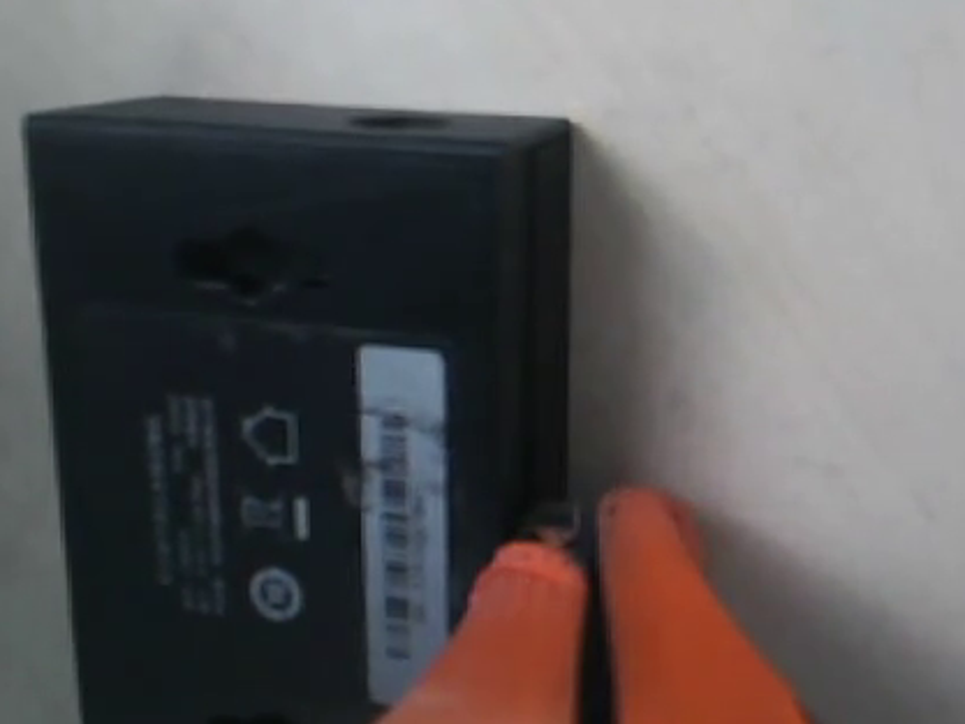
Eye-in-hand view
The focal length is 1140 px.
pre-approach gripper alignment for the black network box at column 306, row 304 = Left 2.8 cm / up 3.1 cm.
